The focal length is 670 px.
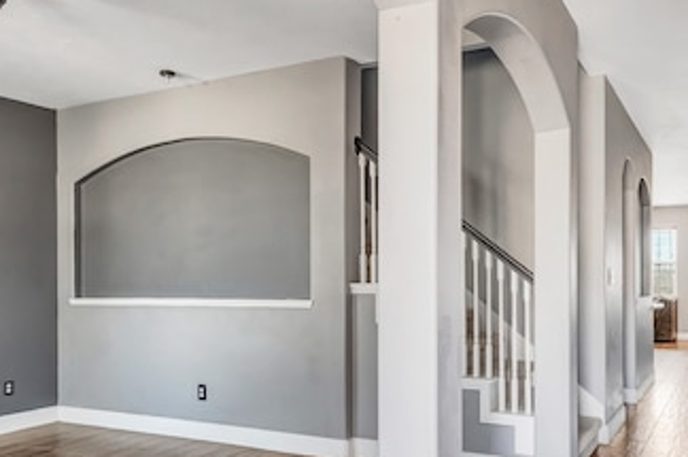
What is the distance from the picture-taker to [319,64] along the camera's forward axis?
495 cm

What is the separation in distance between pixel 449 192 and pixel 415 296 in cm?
38

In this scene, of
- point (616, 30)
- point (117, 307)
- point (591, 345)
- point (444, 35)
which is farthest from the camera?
point (117, 307)

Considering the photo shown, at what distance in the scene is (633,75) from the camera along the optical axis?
503cm

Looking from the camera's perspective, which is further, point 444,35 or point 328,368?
point 328,368

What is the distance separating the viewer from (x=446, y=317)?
224 cm

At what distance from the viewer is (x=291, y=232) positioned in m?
5.50

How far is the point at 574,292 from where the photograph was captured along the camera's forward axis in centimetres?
386

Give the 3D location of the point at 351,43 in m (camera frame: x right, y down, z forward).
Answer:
(0.07, -1.24, 4.53)

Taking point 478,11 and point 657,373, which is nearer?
point 478,11

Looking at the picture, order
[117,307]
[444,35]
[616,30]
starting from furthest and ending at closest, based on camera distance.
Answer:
[117,307] → [616,30] → [444,35]

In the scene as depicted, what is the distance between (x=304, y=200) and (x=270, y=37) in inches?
57.6

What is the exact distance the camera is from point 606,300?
4935 millimetres

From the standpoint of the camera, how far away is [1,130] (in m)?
5.99

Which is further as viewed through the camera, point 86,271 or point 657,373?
point 657,373

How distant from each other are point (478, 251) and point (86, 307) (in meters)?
3.57

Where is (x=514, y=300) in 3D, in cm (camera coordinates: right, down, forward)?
(114, 48, 431)

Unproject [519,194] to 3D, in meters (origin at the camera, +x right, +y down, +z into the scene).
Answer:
(1.35, -0.26, 4.99)

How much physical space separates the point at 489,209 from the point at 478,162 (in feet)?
1.22

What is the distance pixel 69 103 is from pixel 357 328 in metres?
3.38

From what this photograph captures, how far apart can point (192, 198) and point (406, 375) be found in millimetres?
4100

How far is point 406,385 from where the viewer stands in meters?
2.20

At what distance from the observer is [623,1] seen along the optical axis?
3.68m
